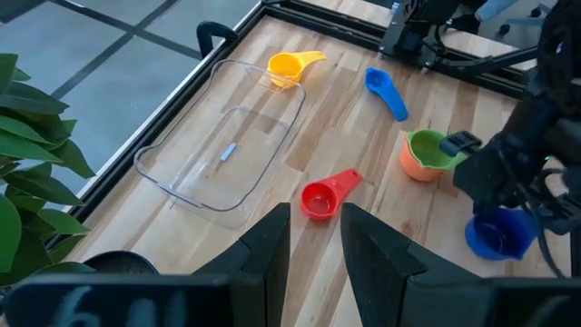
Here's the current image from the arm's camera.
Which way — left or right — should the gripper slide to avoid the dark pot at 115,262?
Right
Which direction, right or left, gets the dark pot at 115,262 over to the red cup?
Right
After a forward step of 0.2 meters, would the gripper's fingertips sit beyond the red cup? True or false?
False
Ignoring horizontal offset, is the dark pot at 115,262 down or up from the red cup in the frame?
Down
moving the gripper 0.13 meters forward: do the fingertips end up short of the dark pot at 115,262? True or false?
True
